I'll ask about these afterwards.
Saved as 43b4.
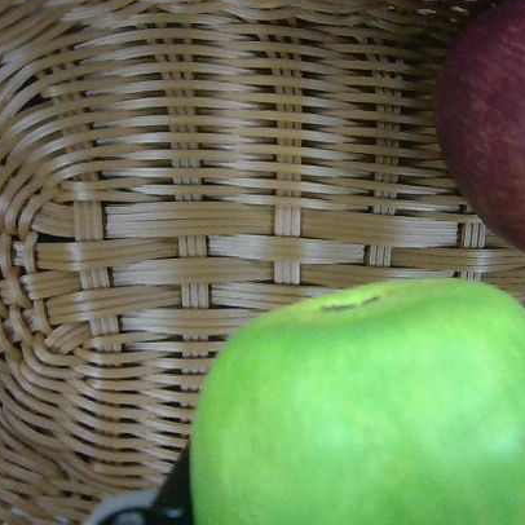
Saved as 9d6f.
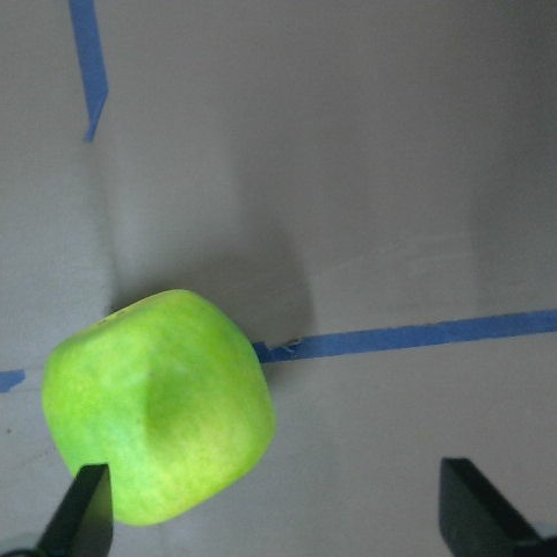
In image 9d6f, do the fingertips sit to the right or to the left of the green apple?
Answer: right
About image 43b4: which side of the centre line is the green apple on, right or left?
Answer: right
